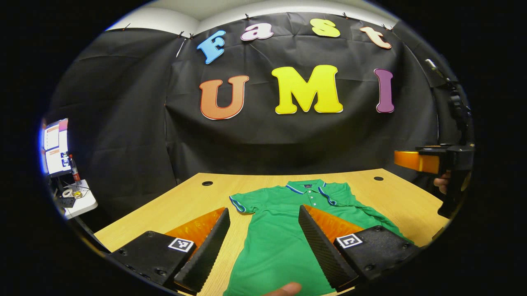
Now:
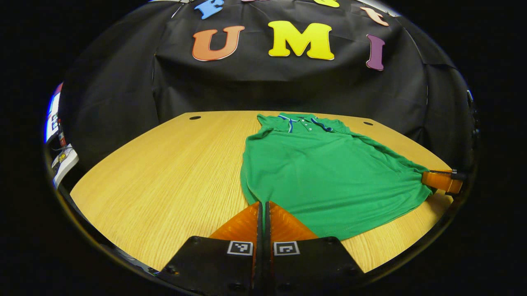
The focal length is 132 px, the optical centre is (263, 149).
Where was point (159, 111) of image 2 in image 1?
[174, 167]
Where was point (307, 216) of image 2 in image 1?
out of view
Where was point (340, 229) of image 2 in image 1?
out of view
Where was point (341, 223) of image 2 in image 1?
out of view
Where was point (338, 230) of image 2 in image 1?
out of view
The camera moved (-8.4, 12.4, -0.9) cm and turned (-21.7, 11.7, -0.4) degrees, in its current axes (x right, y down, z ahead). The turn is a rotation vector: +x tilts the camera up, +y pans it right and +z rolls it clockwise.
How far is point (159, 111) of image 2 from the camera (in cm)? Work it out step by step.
Same point in image 1: (174, 167)
Lens distortion: too large to triangulate
Estimated depth ≈ 64.1 cm
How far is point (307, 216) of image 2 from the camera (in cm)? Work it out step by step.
Same point in image 1: out of view, so can't triangulate
Estimated depth ≈ 13.8 cm
